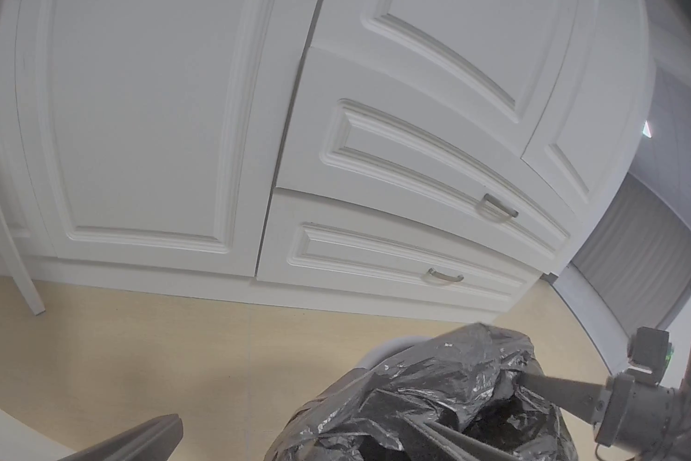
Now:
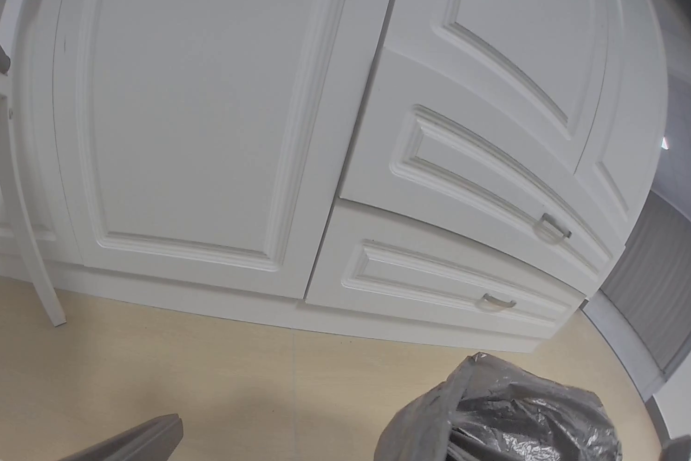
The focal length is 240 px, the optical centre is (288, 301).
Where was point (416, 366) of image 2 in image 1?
[366, 336]
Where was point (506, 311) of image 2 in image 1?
[455, 285]
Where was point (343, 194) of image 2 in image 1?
[279, 183]
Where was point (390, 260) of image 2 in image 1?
[331, 240]
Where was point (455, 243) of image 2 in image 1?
[393, 223]
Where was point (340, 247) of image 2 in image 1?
[282, 230]
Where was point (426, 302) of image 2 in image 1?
[370, 277]
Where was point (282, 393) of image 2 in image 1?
[238, 362]
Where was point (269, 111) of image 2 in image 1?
[207, 113]
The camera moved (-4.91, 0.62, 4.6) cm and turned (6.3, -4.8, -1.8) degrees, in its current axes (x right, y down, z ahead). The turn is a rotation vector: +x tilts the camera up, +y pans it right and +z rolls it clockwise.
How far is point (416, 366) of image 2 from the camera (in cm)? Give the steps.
In image 1: (366, 336)
Lens distortion: too large to triangulate
Depth ~ 45.2 cm
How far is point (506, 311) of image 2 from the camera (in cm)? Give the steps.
In image 1: (455, 285)
Lens distortion: too large to triangulate
Depth ~ 42.3 cm
